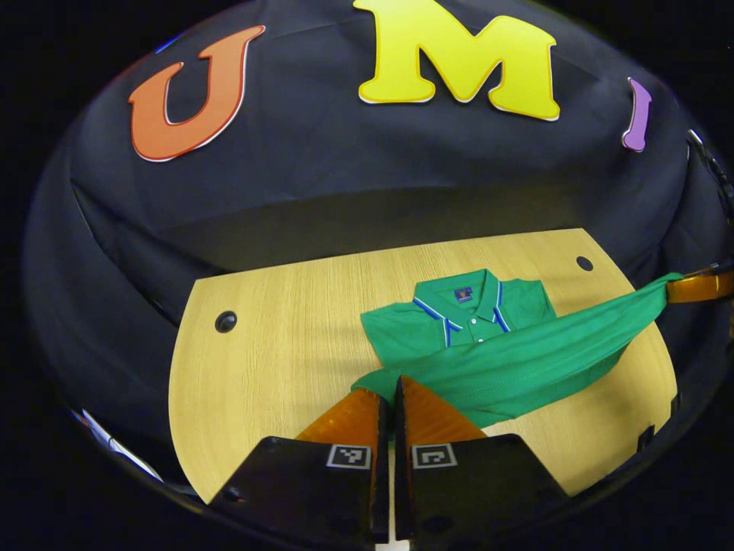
The image puts point (332,416) at a depth of 10.3 cm.
Comparing point (390,138) and point (259,189), the smaller distance from the camera belongs to point (390,138).
Point (330,120) appears at a camera distance of 23.6 cm.
The camera sees point (500,167) at a depth of 29.8 cm.
In the real scene, point (390,138) and point (259,189) are separated by 19.6 cm, point to point.
The direct distance between point (500,167) and point (527,171) works out to 6.0 cm.
The vector from point (330,120) to point (329,274) has a length of 30.4 cm.
Comparing how far point (329,274) and point (527,171) are from the camera, the nearer is point (527,171).
